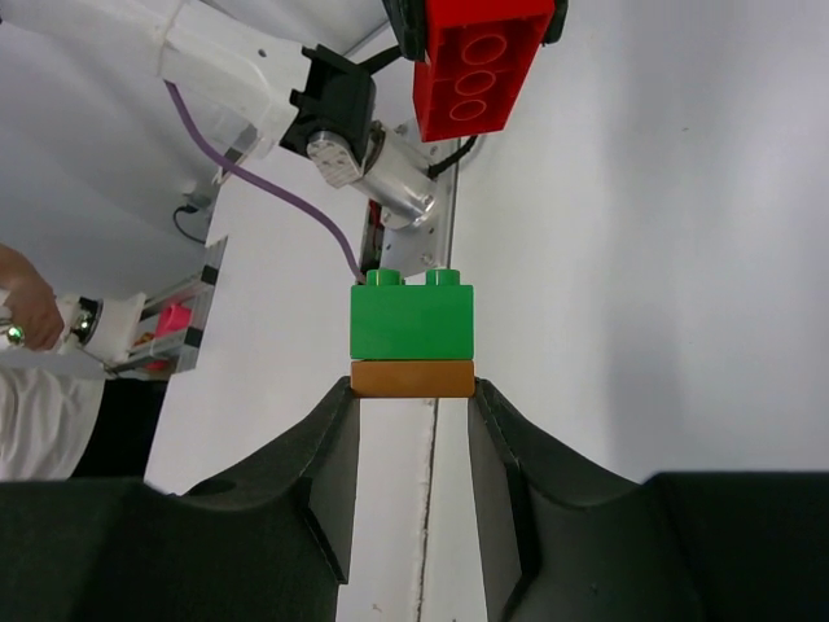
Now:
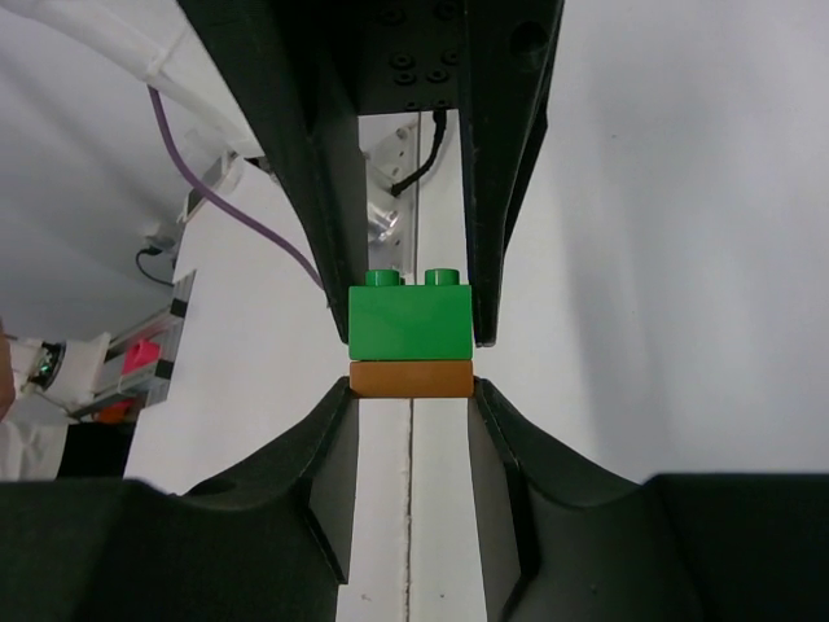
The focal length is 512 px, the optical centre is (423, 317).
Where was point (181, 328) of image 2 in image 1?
[212, 296]
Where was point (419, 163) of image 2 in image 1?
[459, 143]
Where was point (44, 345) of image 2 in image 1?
[82, 300]
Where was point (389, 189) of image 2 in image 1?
[425, 171]
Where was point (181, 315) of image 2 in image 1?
[212, 283]
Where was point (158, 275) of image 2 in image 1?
[194, 233]
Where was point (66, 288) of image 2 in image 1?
[107, 241]
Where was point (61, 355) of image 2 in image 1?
[98, 313]
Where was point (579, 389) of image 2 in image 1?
[619, 420]
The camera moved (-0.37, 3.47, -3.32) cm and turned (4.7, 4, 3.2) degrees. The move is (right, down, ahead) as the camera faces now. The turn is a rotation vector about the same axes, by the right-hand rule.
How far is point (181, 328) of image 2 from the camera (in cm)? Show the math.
In image 1: (212, 296)
Lens distortion: small
Without the rotation = (212, 296) rotated by (-4.7, -4, -3.2) degrees = (169, 351)
Disparity in y = 351 - 328 = 23 px
Pixels from centre = 351 - 317 = 34 px
Depth = (focal length * move down - pixels from centre * move ahead) / disparity = (512 * 3.47 - 34 * (-3.32)) / 23 = (1776.64 - (-112.88)) / 23 = 1889.52 / 23 = 82.2 cm
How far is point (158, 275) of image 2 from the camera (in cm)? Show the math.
In image 1: (194, 233)
Lens distortion: small
Without the rotation = (194, 233) rotated by (-4.7, -4, -3.2) degrees = (149, 288)
Disparity in y = 288 - 275 = 13 px
Pixels from centre = 288 - 317 = -29 px
Depth = (focal length * move down - pixels from centre * move ahead) / disparity = (512 * 3.47 - (-29) * (-3.32)) / 13 = (1776.64 - 96.28) / 13 = 1680.36 / 13 = 129.3 cm
